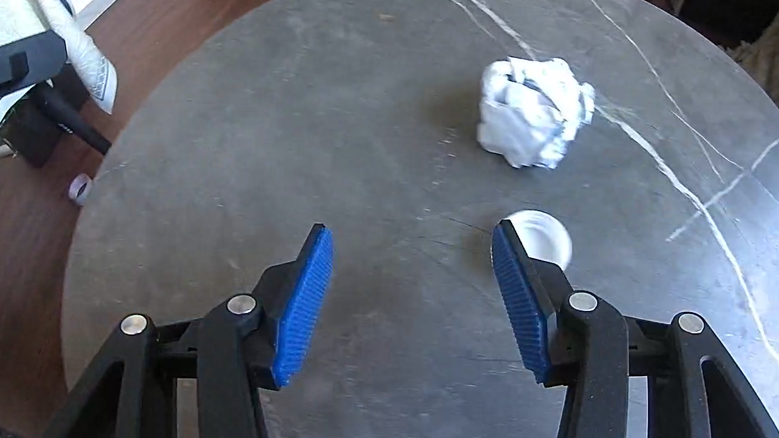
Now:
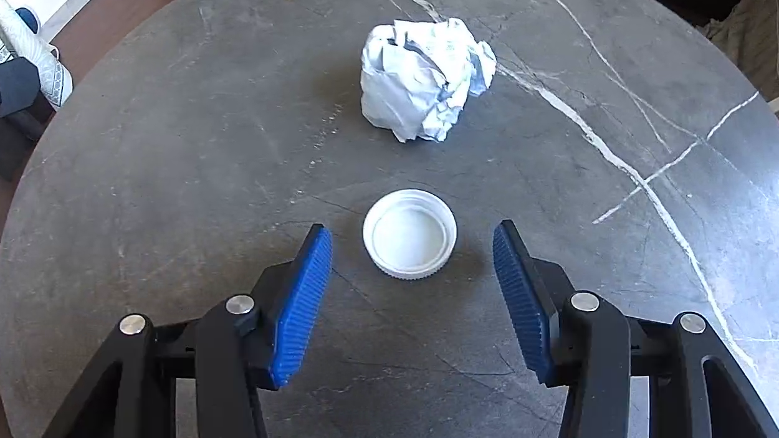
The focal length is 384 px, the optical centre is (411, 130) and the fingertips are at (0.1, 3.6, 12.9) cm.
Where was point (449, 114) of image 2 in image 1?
[563, 147]
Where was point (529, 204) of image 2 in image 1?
[617, 224]
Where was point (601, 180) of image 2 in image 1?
[671, 205]
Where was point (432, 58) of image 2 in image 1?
[550, 97]
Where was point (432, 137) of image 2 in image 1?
[545, 165]
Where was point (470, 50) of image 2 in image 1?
[578, 91]
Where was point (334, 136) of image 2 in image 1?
[453, 159]
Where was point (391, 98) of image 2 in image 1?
[512, 129]
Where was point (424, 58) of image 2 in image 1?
[543, 96]
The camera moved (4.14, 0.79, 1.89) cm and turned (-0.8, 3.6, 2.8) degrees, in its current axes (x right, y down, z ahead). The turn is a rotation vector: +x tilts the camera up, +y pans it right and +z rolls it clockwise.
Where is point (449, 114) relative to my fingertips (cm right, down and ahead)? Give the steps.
In image 1: (563, 147)
Lens distortion: too large to triangulate
Depth ≈ 14.5 cm
Right of the camera = (x - centre x) × depth / focal length = (449 - 411) × 14.5 / 384 = 1.4 cm
Down from the camera = (y - centre y) × depth / focal length = (114 - 130) × 14.5 / 384 = -0.6 cm
Offset = (right, down, depth) - fingertips = (1.4, -0.6, 14.5) - (0.1, 3.6, 12.9) = (1.3, -4.2, 1.6) cm
Is that point where the fingertips would close? no
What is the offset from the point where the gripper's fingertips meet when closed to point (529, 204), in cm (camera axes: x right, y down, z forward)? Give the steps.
In image 1: (617, 224)
Lens distortion: too large to triangulate
Depth ≈ 14.1 cm
Right of the camera ≈ 4.5 cm
Down from the camera ≈ 2.9 cm
Offset = (right, down, depth) - fingertips = (4.5, 2.9, 14.1) - (0.1, 3.6, 12.9) = (4.4, -0.7, 1.2) cm
Is that point where the fingertips would close? maybe
